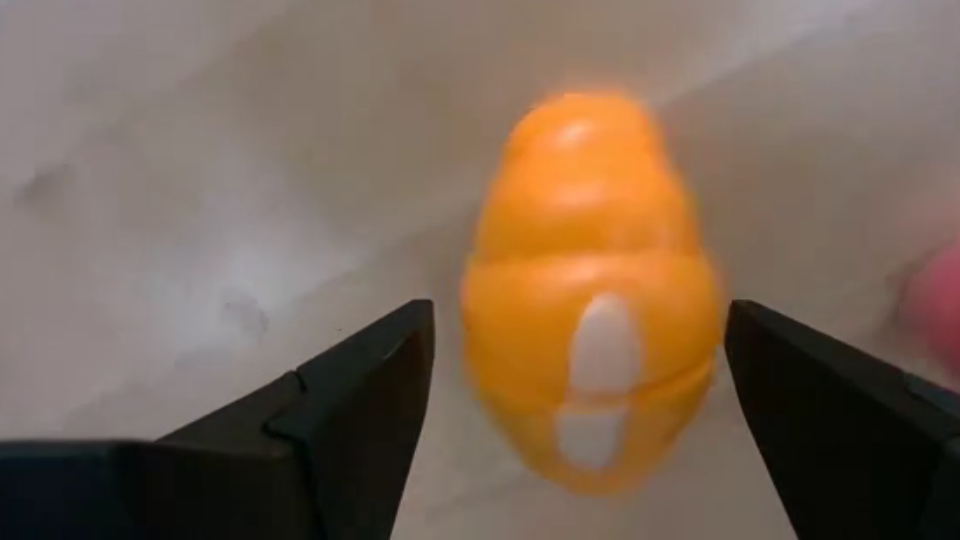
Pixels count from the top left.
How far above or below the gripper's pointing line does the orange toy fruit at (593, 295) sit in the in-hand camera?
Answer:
up: 1.9 centimetres
